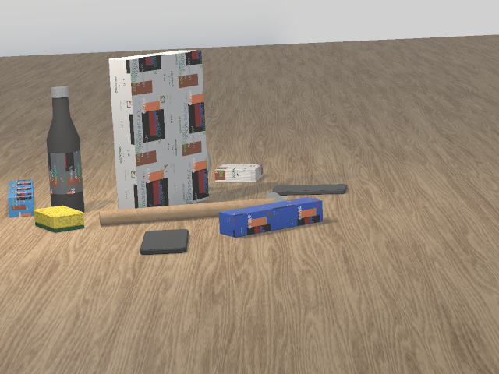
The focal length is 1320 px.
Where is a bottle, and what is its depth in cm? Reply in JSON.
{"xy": [64, 155], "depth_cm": 237.4}
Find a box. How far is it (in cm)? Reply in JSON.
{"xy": [21, 199], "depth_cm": 239.6}
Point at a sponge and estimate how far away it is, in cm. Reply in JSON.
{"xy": [58, 219], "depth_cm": 224.2}
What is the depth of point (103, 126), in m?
3.70
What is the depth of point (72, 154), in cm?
237.9
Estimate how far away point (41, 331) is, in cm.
163.6
